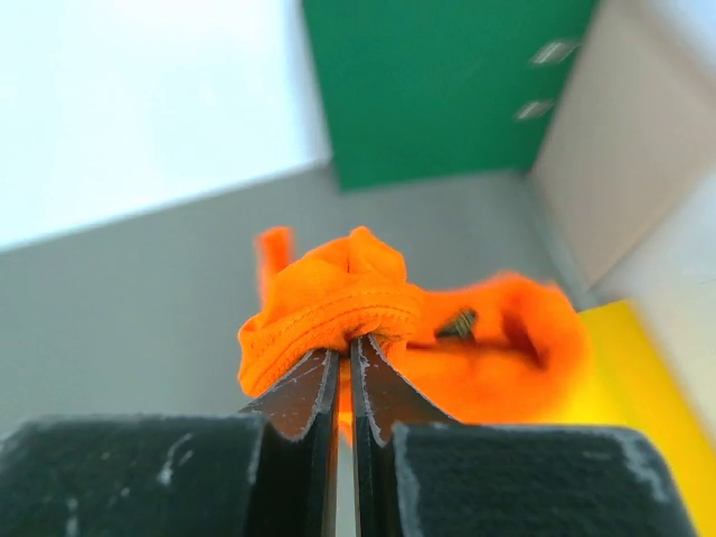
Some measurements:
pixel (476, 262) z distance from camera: 23.4 in
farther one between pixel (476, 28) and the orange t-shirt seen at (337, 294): Pixel (476, 28)
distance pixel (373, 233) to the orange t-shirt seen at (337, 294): 19.8 in
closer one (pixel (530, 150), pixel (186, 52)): Pixel (186, 52)
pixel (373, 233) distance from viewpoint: 24.7 in
